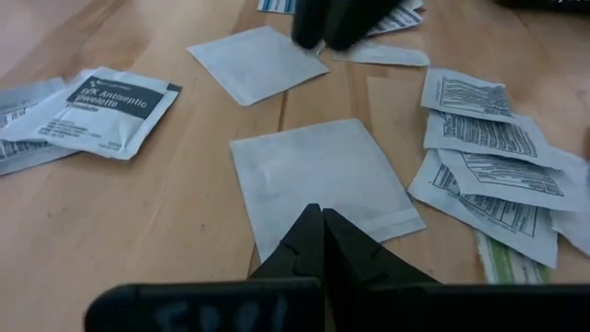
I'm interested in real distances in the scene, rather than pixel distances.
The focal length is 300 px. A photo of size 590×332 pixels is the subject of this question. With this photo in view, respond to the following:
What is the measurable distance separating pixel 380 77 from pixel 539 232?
10.8cm

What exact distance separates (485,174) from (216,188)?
110mm

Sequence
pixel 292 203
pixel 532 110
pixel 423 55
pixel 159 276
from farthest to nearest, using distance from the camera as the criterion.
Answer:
pixel 423 55 → pixel 532 110 → pixel 292 203 → pixel 159 276

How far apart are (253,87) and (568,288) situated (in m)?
0.147

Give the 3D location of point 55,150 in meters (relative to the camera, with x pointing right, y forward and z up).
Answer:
(-0.099, 0.121, 0.007)

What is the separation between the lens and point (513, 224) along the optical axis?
4.54 inches

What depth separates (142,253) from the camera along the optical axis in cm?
10.0

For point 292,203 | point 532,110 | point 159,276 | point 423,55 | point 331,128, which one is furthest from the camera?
point 423,55

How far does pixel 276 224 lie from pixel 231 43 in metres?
0.126

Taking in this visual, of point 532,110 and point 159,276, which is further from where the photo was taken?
point 532,110

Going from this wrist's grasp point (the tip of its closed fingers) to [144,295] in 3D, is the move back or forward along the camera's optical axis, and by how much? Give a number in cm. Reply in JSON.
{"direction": "back", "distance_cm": 7.4}

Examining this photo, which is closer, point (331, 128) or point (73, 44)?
point (331, 128)

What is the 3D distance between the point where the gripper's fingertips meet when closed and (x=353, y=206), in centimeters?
1.6

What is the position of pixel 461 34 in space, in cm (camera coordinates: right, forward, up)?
(11.9, 21.5, 9.8)

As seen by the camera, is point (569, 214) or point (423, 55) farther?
point (423, 55)

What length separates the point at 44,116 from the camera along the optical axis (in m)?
0.127

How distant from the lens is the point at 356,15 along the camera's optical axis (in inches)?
3.74

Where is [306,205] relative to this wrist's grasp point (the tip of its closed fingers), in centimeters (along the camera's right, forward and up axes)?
(-0.7, 0.7, 0.5)

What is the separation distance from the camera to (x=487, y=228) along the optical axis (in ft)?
0.376

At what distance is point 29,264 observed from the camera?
95mm

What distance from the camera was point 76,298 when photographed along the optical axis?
9.0 centimetres

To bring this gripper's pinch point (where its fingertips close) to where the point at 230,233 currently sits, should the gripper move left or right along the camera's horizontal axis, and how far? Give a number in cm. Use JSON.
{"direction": "left", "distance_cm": 3.4}

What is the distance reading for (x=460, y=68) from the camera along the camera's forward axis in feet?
0.613

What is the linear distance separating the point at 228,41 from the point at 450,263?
16.8 cm

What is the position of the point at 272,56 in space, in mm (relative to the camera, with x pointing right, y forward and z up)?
(-15, 177, 67)

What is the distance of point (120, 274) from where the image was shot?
0.095m

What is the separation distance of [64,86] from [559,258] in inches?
8.84
